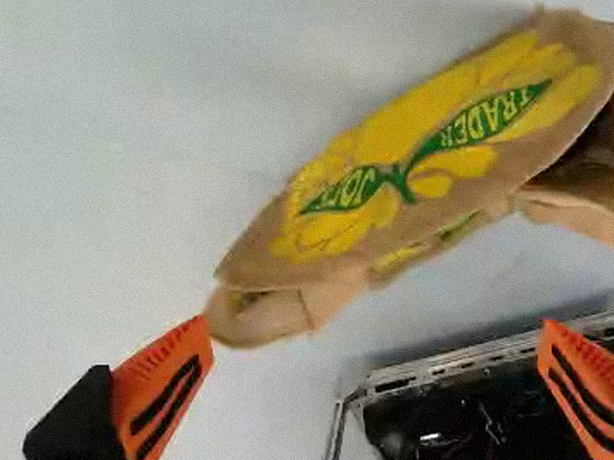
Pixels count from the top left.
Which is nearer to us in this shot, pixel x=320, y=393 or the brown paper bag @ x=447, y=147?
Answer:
brown paper bag @ x=447, y=147
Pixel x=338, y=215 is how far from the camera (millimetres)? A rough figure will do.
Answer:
444
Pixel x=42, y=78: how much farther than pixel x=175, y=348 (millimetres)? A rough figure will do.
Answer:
540
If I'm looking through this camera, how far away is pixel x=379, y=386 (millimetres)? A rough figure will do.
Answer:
718
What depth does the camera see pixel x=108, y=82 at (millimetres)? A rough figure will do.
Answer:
689
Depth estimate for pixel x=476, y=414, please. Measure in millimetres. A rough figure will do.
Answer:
633
